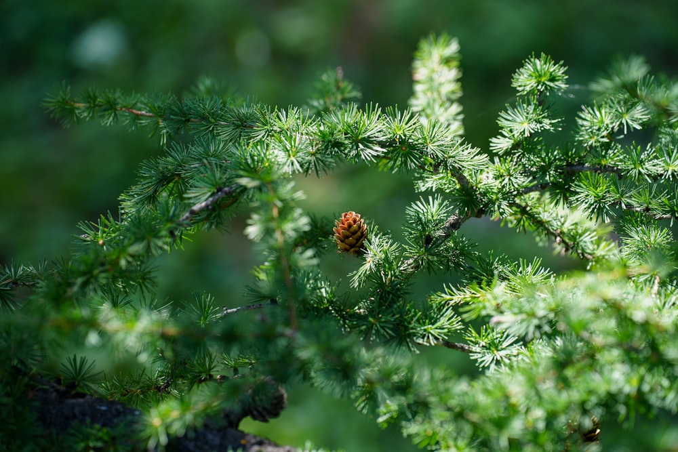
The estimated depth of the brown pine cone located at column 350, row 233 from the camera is 532 millimeters.
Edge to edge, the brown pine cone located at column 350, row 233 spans 22 millimeters.
